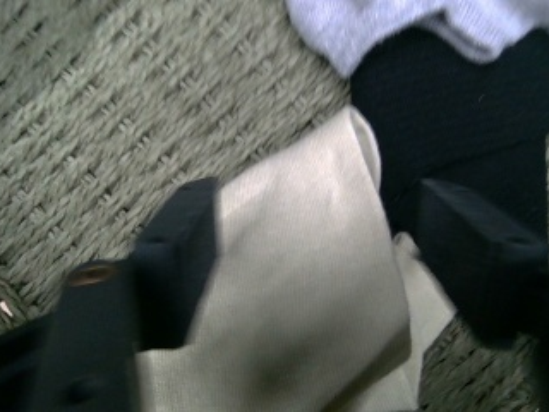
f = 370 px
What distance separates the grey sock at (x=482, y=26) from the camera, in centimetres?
11.2 centimetres from the camera.
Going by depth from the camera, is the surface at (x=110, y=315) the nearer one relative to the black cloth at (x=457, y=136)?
Yes.
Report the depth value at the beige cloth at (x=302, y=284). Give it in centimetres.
I'd estimate 12.8 centimetres.
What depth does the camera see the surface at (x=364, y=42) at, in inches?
It's roughly 4.7 inches from the lens.
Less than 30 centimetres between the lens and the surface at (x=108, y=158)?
Yes.
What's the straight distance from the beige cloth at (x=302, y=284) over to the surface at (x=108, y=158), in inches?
Around 3.6 inches, point to point.
